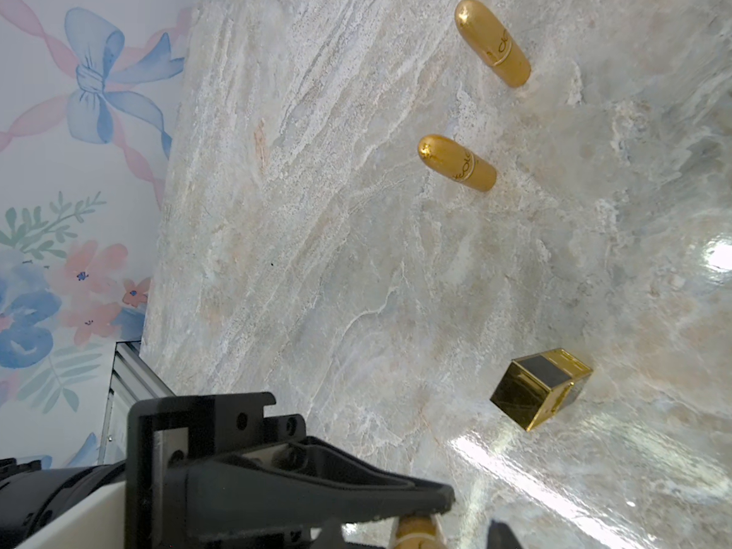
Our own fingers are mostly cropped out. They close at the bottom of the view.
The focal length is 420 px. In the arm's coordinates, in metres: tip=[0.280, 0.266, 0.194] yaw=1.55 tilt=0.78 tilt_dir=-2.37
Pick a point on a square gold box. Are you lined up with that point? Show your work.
Square gold box: pixel (543, 381)
Where the gripper would land if lowered vertically: (606, 413)
Offset right in the image ≈ -0.011 m
Offset up in the image ≈ 0.022 m
Image right, in the arm's axes = (cos(yaw), sin(yaw)) = (cos(1.55), sin(1.55)) = (0.021, 1.000)
Image up, in the arm's axes = (-sin(yaw), cos(yaw)) = (-1.000, 0.021)
Move = offset right × image right + offset up × image up = -0.011 × (0.021, 1.000) + 0.022 × (-1.000, 0.021) = (-0.022, -0.011) m
New position = tip + move = (0.280, 0.266) + (-0.022, -0.011) = (0.258, 0.255) m
Length of the move = √((-0.022)² + (-0.011)²) = 0.025 m
Lined up (within 0.02 m)? 0.025 ≥ 0.02, so no
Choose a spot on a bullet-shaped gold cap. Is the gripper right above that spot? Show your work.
Bullet-shaped gold cap: pixel (479, 26)
Where the gripper would land if lowered vertically: (606, 413)
Offset right in the image ≈ -0.046 m
Offset up in the image ≈ 0.191 m
Image right, in the arm's axes = (cos(yaw), sin(yaw)) = (cos(1.55), sin(1.55)) = (0.021, 1.000)
Image up, in the arm's axes = (-sin(yaw), cos(yaw)) = (-1.000, 0.021)
Move = offset right × image right + offset up × image up = -0.046 × (0.021, 1.000) + 0.191 × (-1.000, 0.021) = (-0.192, -0.042) m
New position = tip + move = (0.280, 0.266) + (-0.192, -0.042) = (0.088, 0.224) m
Length of the move = √((-0.192)² + (-0.042)²) = 0.197 m
Lined up (within 0.02 m)? 0.197 ≥ 0.02, so no
